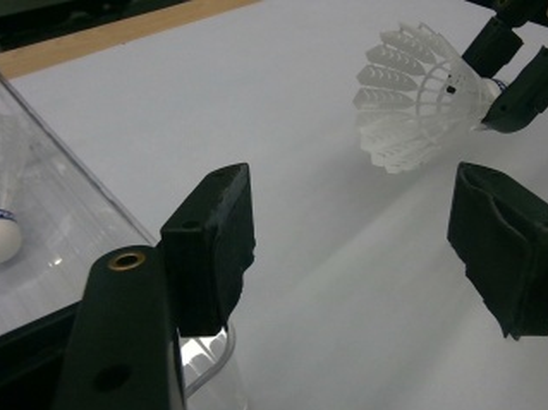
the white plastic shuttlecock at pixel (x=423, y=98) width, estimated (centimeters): 5.4
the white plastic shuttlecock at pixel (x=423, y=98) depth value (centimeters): 17.9
